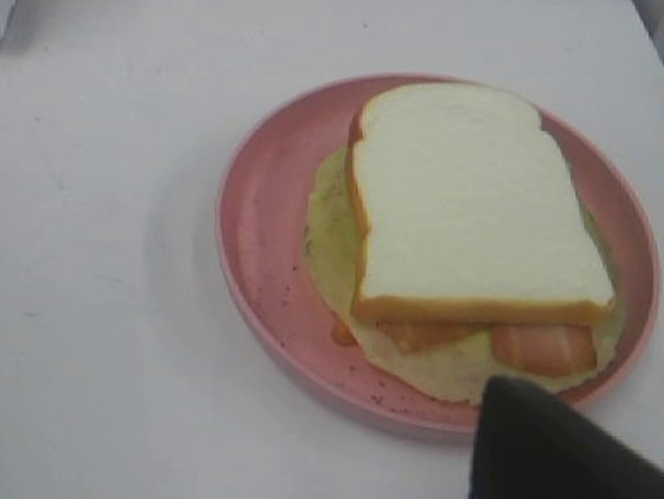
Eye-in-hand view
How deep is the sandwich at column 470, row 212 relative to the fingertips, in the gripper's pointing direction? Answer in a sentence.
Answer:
That'd be 25.7 cm.
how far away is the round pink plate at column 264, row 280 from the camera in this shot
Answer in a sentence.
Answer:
It's about 41.8 cm away.
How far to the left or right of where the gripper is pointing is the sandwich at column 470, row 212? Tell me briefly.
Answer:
About 11.7 cm to the right, I think.
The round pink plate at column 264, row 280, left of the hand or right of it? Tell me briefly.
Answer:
Looks like right.
